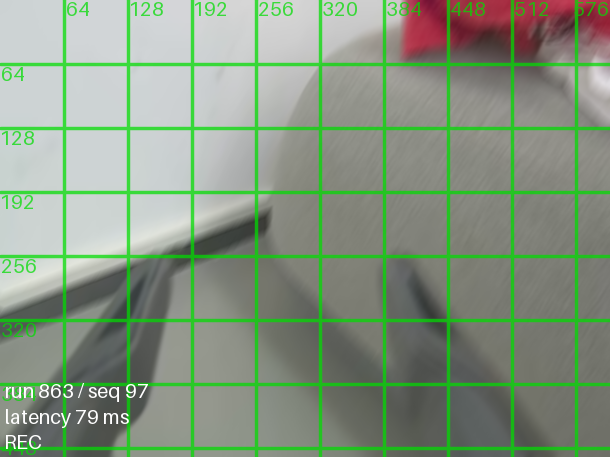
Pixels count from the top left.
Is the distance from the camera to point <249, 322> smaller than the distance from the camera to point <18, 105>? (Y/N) N
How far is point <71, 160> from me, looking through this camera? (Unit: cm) around 47.1 cm
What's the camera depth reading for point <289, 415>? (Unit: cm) around 51.4 cm
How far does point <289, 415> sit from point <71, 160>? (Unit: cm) around 32.6 cm
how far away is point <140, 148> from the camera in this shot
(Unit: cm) around 51.5 cm
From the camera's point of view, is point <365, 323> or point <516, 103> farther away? point <365, 323>
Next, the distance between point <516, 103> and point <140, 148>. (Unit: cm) around 34.3 cm
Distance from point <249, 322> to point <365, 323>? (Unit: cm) around 19.1 cm
